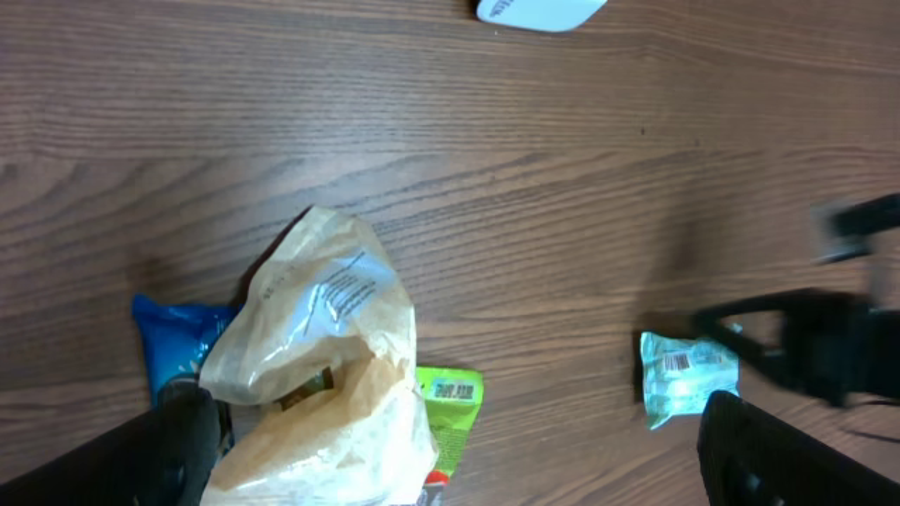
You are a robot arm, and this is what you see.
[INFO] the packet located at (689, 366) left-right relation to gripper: right
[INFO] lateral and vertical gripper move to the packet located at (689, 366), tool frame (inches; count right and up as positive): [8.4, -7.7]
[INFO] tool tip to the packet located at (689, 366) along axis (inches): 9.9
